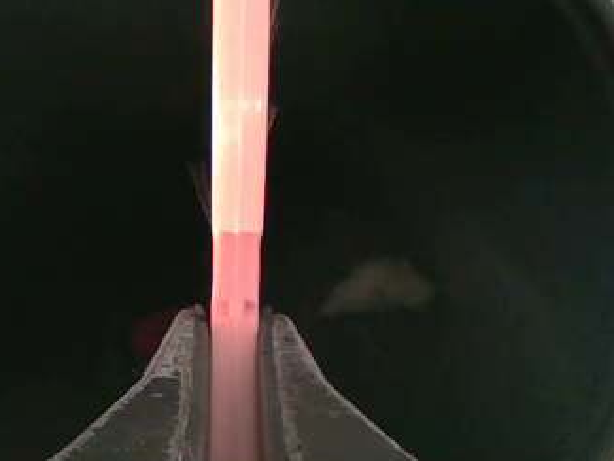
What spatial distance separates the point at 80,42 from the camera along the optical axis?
0.297 m

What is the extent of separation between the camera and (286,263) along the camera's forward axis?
0.453 meters

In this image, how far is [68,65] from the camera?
30.2 cm

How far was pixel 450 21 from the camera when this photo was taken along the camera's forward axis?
0.943 ft

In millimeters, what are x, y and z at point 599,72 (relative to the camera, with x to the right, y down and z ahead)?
(82, -45, 237)

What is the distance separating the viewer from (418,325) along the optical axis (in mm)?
440

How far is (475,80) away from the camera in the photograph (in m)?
0.297

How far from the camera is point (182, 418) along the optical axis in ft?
0.304

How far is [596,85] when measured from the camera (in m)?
0.240

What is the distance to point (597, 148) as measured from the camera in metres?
0.247

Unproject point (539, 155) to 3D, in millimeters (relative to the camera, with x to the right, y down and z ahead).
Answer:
(78, -25, 282)
